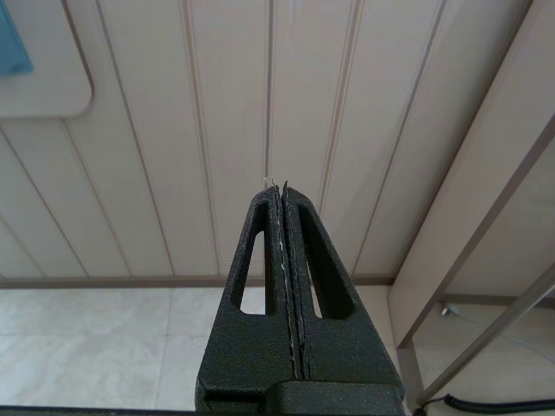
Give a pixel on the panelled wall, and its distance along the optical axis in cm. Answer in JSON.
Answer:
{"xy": [200, 145], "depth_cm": 71.1}

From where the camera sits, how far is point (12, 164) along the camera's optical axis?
713 millimetres

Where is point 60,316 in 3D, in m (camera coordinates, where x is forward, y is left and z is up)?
(0.959, 0.576, -0.289)

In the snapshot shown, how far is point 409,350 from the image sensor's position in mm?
980

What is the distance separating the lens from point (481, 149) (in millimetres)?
649

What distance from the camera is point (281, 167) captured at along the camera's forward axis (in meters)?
0.76

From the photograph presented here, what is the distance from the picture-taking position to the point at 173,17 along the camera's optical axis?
1.784 feet

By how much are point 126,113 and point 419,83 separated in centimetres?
49.8

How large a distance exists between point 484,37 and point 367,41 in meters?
0.17

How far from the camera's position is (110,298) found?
1.00m

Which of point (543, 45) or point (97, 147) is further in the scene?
point (97, 147)

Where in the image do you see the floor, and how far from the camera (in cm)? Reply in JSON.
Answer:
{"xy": [21, 347], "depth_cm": 90.8}

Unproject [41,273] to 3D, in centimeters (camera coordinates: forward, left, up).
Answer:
(98.1, 64.0, -17.9)

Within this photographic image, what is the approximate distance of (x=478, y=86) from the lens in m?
0.66

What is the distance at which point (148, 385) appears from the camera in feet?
2.82

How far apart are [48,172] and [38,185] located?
0.05 metres

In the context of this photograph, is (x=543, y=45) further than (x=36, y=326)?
No

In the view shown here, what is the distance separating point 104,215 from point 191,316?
349 millimetres
